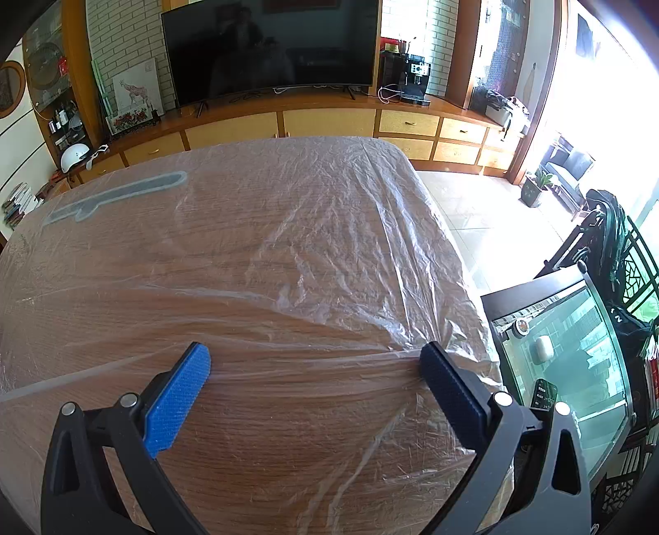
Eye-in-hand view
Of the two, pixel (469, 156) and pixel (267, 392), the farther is pixel (469, 156).
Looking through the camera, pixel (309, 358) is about 11.7 centimeters away.
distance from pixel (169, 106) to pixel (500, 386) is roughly 217.9 centimeters
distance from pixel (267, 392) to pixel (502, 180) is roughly 241.2 centimeters
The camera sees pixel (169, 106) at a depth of 132.4 centimeters.
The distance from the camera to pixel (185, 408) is 8.2 centimeters.
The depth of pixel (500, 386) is 10.3 centimeters.
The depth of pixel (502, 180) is 165.2 centimeters.
